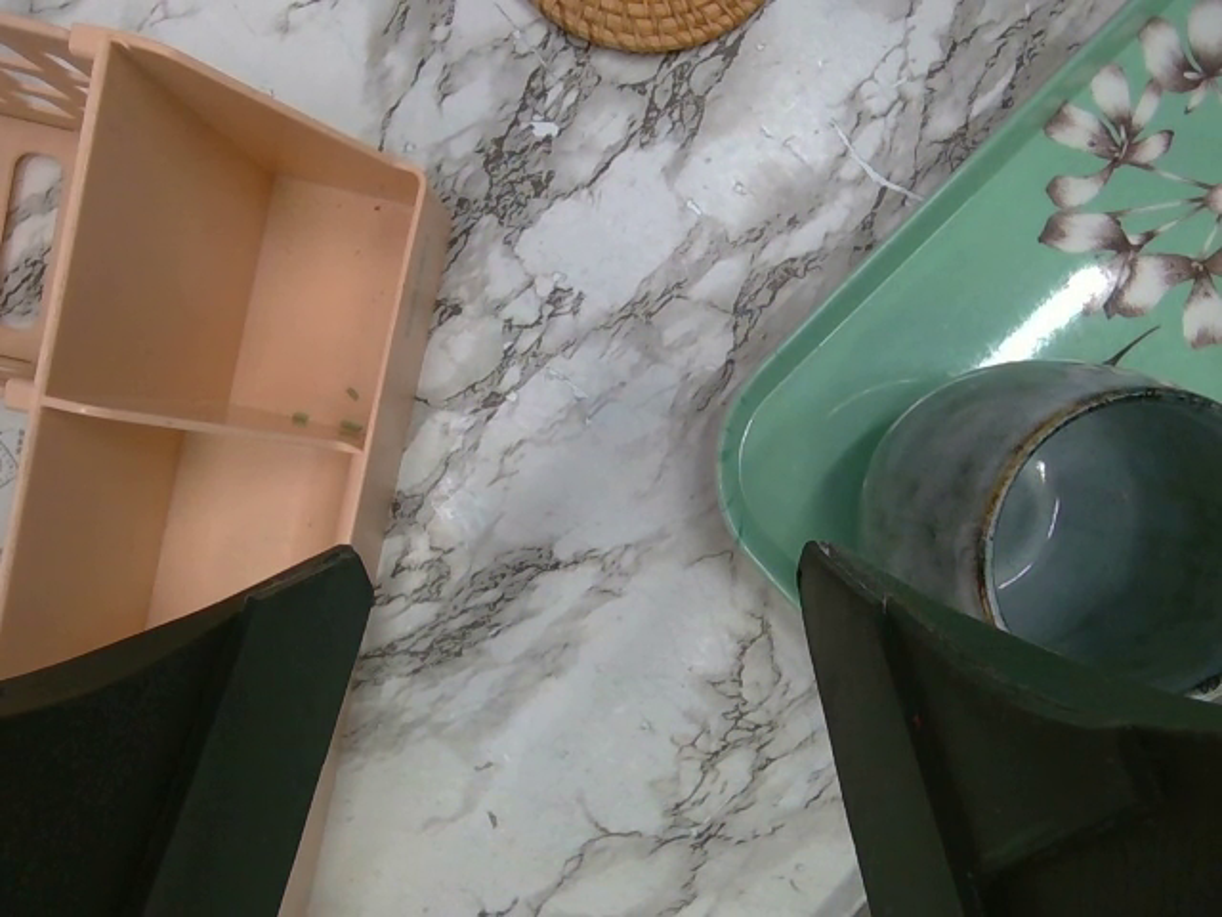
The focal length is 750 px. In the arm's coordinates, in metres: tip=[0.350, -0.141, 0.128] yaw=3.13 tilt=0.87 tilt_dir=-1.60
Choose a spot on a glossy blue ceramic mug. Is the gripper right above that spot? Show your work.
Glossy blue ceramic mug: at (1041, 495)
Spot straight below the gripper: (589, 520)
Error right in the picture ≈ 0.154 m
Error up in the picture ≈ 0.008 m
Picture right, in the arm's axes = (cos(yaw), sin(yaw)) = (cos(3.13), sin(3.13)) = (-1.000, 0.012)
Picture up, in the arm's axes = (-sin(yaw), cos(yaw)) = (-0.012, -1.000)
Move = error right × picture right + error up × picture up = 0.154 × (-1.000, 0.012) + 0.008 × (-0.012, -1.000) = (-0.154, -0.006) m
Target = tip + move = (0.350, -0.141) + (-0.154, -0.006) = (0.196, -0.147) m
Length of the move = √((-0.154)² + (-0.006)²) = 0.154 m
Lined up (within 0.02 m)? 0.154 ≥ 0.02, so no
